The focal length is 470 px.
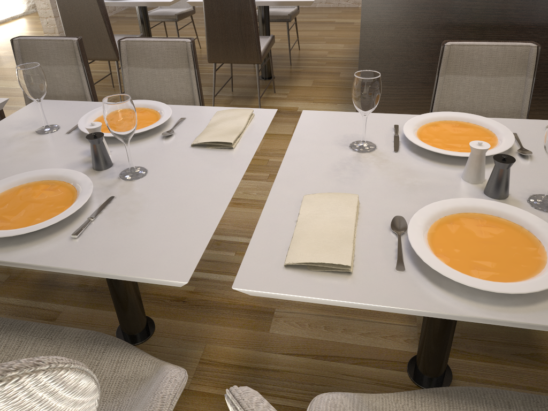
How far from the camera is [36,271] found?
2187mm

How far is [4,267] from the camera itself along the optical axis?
222 centimetres

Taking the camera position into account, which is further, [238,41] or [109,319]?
[238,41]

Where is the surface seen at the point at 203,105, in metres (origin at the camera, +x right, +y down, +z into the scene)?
(-0.33, -0.38, 2.23)

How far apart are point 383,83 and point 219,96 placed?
1.53 m

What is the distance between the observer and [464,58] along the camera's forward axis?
1.89 m

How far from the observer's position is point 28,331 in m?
1.20

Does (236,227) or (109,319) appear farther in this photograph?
(236,227)

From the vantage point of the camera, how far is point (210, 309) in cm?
194

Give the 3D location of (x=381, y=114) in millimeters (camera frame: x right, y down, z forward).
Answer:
(378, -251, 1668)

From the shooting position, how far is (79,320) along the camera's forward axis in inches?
75.5

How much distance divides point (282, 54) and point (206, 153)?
3806mm

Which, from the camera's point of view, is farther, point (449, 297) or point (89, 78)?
point (89, 78)

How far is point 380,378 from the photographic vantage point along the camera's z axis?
1629 millimetres

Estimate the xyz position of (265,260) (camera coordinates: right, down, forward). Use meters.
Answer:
(-0.02, 0.16, 1.02)

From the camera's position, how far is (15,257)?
107 cm

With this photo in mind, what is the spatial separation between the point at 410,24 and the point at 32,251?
2.50 metres

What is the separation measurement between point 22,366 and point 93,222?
0.78 m

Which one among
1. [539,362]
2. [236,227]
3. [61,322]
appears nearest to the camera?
[539,362]

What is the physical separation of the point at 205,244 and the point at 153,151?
532 millimetres

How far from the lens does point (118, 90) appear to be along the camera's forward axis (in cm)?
427

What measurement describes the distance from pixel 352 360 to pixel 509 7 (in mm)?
2195

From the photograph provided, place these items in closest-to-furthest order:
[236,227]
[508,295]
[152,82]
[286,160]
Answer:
[508,295] < [286,160] < [152,82] < [236,227]
